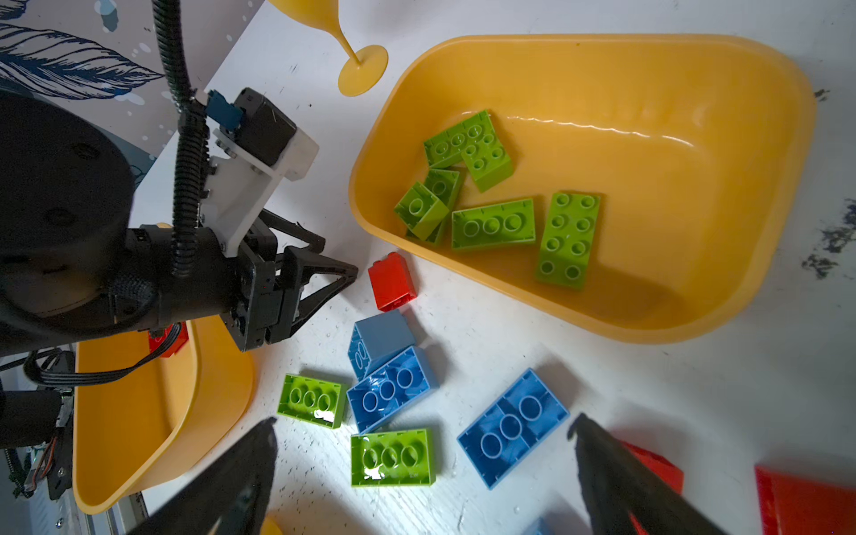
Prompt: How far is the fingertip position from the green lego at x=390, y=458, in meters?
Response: The fingertips are 0.152 meters from the green lego at x=390, y=458.

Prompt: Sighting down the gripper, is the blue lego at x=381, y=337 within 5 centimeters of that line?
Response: Nope

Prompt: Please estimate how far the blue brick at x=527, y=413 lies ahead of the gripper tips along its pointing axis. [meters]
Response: Around 0.063 meters forward.

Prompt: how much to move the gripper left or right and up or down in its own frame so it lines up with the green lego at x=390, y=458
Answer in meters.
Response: To center the green lego at x=390, y=458 on the tool axis, the gripper moves 0.025 meters left and 0.131 meters down.

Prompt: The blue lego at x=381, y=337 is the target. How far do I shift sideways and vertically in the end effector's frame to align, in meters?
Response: The in-plane displacement from the gripper axis to the blue lego at x=381, y=337 amounts to 0.032 meters left and 0.062 meters down.

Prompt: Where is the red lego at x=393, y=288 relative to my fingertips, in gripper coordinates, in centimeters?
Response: The fingertips will meet the red lego at x=393, y=288 after a gripper-frame move of 2.5 centimeters left, 4.4 centimeters down and 15.5 centimeters forward.

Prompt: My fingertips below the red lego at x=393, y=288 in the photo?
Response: Yep.

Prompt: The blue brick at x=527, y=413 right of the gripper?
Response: Yep

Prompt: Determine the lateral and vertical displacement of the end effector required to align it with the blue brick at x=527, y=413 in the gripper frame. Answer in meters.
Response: The in-plane displacement from the gripper axis to the blue brick at x=527, y=413 amounts to 0.063 meters right and 0.071 meters down.

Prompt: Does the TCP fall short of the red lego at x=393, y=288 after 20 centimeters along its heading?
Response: Nope

